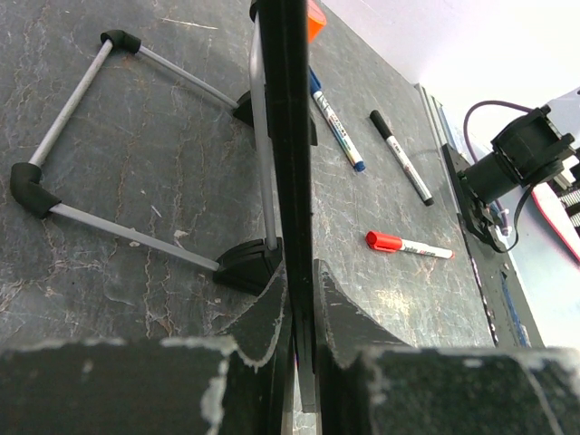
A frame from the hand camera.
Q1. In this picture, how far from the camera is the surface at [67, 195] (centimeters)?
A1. 19.0 cm

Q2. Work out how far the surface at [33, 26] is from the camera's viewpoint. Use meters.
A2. 0.233 m

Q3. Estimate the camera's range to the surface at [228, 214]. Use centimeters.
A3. 24.9 cm

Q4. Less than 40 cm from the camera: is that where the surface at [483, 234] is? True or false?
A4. false

